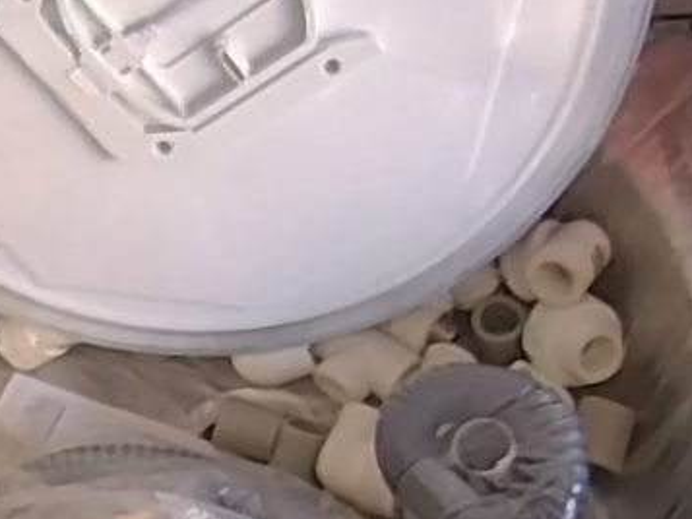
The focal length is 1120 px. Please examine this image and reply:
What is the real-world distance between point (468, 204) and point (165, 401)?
23.1 centimetres

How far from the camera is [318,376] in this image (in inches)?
26.87

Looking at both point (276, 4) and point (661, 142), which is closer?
point (276, 4)

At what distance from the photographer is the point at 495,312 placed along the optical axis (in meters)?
0.682

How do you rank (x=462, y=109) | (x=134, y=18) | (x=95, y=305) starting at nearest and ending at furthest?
(x=134, y=18) → (x=462, y=109) → (x=95, y=305)

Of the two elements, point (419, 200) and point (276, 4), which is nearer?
point (276, 4)

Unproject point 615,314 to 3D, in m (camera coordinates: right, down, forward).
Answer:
(0.155, 0.032, 0.648)

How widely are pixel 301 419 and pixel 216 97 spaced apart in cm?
23.2

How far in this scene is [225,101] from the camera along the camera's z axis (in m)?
0.543

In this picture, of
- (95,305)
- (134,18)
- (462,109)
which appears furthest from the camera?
(95,305)

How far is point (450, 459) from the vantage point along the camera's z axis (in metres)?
0.544

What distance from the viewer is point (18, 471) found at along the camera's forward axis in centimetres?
63.8

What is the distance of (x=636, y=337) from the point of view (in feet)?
2.086

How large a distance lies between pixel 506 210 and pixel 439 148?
0.055m

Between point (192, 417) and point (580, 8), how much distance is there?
337mm

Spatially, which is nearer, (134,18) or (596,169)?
(134,18)

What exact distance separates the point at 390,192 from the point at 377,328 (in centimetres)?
11.6

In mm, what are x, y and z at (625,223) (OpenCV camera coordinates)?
(157, -20, 632)

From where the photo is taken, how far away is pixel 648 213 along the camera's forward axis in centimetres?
61.1

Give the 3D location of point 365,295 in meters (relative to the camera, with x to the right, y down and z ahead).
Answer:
(0.011, 0.020, 0.632)

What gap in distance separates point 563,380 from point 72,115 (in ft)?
1.018

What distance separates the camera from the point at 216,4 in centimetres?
51.9

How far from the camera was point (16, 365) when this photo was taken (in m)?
0.694
